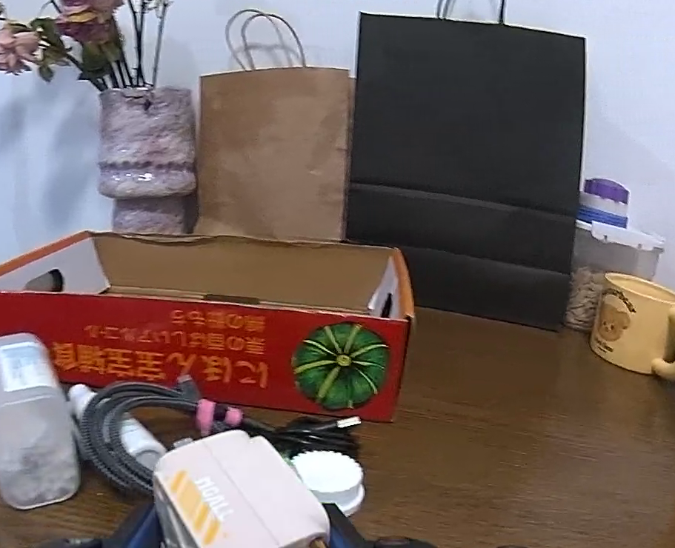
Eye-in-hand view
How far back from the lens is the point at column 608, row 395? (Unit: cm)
43.9
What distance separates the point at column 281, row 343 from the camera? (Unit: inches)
13.4
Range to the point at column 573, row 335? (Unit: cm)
58.6
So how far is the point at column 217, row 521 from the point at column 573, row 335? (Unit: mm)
560
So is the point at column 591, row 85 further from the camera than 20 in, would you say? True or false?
true
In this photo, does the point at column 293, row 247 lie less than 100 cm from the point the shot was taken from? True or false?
true
